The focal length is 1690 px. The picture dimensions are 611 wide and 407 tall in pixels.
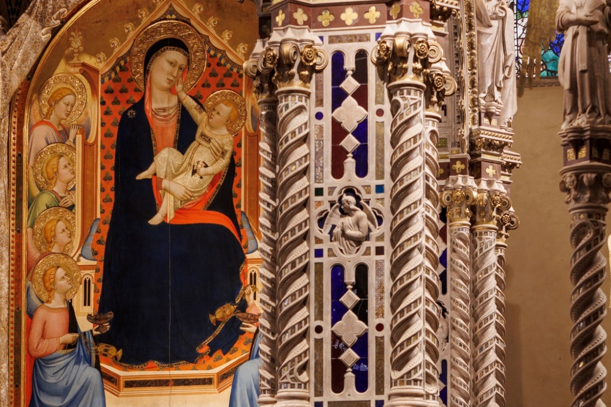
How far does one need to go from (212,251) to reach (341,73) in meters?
5.54

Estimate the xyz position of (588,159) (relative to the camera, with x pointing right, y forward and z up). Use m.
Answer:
(2.04, 12.13, 0.32)

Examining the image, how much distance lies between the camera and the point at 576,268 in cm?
1208

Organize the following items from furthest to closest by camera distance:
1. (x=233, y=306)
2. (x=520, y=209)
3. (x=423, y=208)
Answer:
(x=520, y=209), (x=233, y=306), (x=423, y=208)

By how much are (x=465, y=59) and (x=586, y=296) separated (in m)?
5.34

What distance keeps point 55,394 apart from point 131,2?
3.88 m

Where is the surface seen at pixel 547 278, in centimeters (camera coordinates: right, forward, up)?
(476, 3315, -148)

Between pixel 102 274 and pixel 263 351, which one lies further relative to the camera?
pixel 102 274

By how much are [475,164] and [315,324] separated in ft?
23.4

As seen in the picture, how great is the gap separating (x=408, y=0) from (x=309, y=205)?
4.76ft

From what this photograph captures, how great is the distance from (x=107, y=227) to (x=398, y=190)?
6378 millimetres

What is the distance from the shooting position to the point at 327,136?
10.7 metres

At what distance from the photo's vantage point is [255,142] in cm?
1612

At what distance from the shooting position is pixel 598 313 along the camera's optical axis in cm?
1215

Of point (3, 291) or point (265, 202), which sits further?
point (3, 291)

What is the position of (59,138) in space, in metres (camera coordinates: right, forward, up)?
(-2.39, 16.63, 0.63)

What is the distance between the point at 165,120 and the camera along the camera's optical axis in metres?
16.3

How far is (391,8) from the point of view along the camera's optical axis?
35.4 ft

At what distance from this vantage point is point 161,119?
1635cm

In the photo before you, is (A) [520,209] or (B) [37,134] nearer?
(B) [37,134]

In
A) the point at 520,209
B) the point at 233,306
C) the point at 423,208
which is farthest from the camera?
the point at 520,209

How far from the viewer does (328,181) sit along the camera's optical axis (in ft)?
34.9

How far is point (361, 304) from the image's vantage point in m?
10.5
